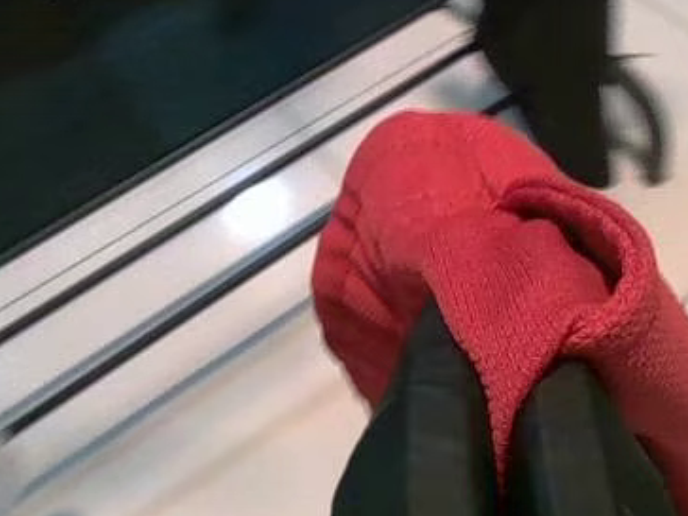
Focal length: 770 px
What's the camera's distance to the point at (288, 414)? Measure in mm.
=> 911
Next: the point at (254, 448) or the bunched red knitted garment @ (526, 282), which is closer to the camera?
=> bunched red knitted garment @ (526, 282)
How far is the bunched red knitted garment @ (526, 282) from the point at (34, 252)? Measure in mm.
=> 1137
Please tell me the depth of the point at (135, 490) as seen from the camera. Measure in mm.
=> 913
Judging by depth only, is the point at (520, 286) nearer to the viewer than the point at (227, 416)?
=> Yep
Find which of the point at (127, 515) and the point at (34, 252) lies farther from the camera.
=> point at (34, 252)
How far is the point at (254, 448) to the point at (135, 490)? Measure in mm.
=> 141
